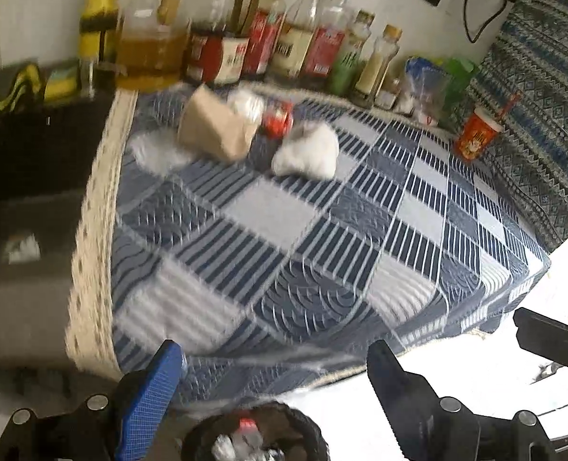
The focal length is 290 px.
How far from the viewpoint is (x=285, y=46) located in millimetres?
445

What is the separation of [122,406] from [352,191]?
13.00 inches

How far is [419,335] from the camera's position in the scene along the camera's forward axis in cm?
37.7

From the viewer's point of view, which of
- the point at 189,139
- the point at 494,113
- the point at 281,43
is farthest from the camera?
the point at 494,113

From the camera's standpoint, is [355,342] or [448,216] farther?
[448,216]

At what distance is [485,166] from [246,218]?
72.0cm

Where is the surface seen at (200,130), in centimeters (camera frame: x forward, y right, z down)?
(29.0, -8.7, -10.7)

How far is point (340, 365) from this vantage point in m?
0.45

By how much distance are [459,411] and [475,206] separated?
20.05 inches

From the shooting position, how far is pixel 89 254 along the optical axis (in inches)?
7.75

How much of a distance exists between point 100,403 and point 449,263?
369 millimetres

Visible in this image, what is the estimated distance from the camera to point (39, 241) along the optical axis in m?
0.37

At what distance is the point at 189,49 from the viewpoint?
39.2cm

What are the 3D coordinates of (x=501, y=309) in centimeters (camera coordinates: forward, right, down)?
(57.8, 55.7, 17.8)

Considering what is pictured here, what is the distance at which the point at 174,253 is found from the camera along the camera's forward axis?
22.0 centimetres

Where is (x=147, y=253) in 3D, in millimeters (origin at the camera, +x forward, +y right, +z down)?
(213, -107, 16)

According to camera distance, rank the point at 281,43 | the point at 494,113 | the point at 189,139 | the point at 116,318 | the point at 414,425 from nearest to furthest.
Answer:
the point at 414,425, the point at 116,318, the point at 189,139, the point at 281,43, the point at 494,113

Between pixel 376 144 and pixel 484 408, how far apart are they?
5.011ft

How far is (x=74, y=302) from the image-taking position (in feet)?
0.56

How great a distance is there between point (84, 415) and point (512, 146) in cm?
84.7

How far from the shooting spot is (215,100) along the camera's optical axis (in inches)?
10.95

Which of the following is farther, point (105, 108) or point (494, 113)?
point (494, 113)

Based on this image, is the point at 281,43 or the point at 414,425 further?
the point at 281,43
